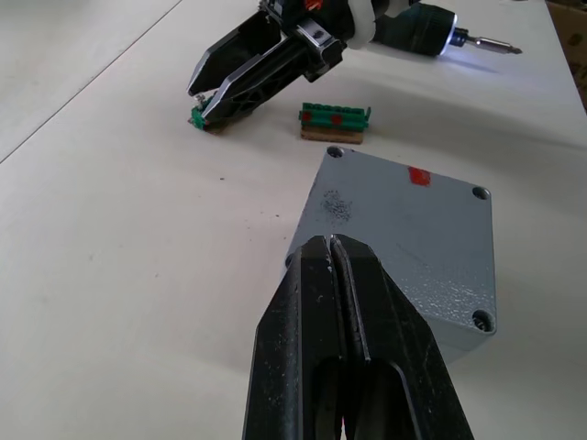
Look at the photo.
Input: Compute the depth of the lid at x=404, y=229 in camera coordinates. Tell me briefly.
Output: Depth: 0.147 meters.
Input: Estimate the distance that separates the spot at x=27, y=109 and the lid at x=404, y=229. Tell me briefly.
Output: Estimated: 0.264 meters.
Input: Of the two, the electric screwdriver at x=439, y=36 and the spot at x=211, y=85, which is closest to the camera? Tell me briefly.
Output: The spot at x=211, y=85, it seems.
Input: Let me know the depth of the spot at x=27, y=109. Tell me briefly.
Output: Its depth is about 0.248 meters.
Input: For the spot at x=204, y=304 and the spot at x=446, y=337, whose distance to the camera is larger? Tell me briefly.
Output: The spot at x=204, y=304, by depth.
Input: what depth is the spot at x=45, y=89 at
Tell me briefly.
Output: Roughly 0.262 meters.
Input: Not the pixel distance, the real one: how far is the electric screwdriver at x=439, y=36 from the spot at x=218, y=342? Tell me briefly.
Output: Close to 0.316 meters.
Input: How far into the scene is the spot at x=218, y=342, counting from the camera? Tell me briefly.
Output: It's roughly 0.166 meters from the lens.
